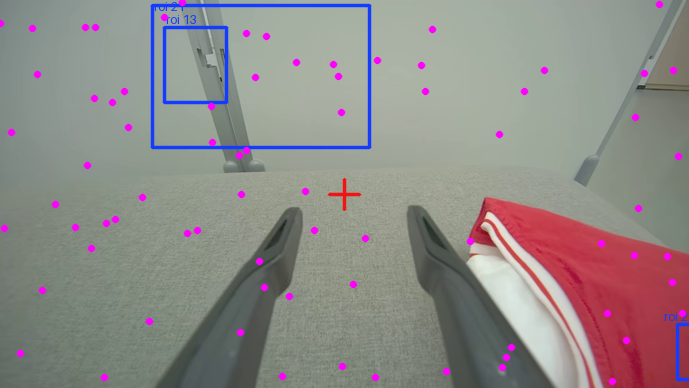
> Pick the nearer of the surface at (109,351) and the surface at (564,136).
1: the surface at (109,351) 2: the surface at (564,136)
1
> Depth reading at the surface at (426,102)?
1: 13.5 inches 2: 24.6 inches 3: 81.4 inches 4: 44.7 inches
2
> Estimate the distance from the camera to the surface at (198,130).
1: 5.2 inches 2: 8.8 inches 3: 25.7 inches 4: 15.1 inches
3
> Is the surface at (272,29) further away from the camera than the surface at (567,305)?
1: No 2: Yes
2
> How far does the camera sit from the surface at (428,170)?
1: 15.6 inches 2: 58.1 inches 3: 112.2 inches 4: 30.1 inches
1
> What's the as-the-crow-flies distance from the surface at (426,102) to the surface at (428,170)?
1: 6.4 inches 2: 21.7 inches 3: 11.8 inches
3
